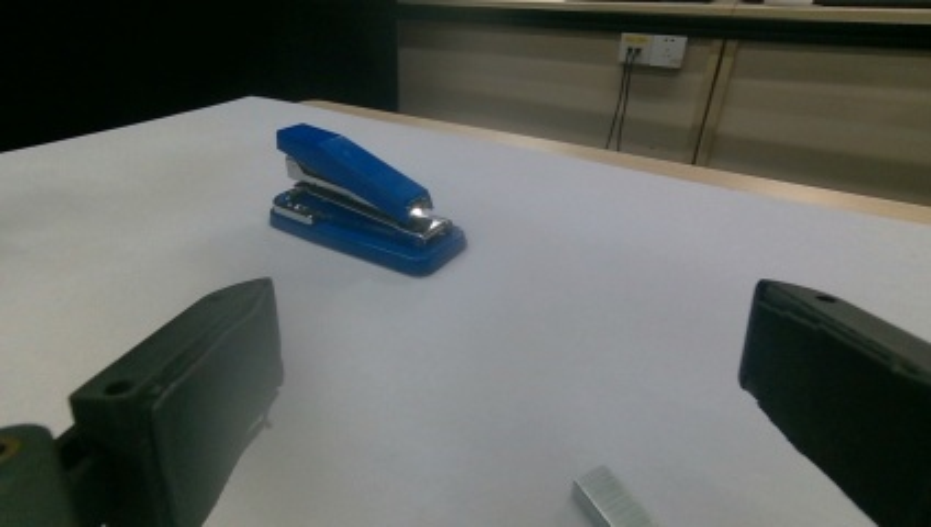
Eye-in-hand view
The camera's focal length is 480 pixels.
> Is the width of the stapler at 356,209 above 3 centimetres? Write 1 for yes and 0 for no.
1
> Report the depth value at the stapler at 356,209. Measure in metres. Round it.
About 0.29 metres.
